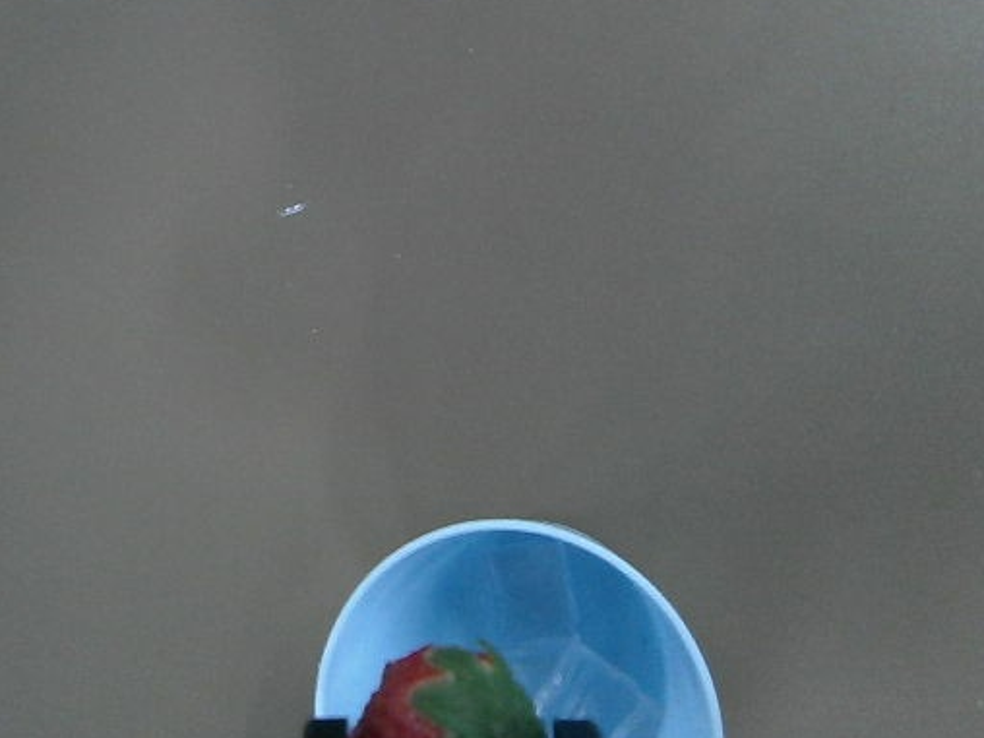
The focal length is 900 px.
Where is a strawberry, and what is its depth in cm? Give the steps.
Position in the image: (450, 696)
Endpoints: (372, 695), (527, 695)
Apparent size = 527 - 372 = 155 px
Real size ~ 2.5 cm
Distance = focal length * real size / apparent size = 900 * 2.5 / 155 = 14.5 cm
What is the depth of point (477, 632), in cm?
24.3
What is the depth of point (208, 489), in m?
0.280
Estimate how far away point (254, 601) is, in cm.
27.1
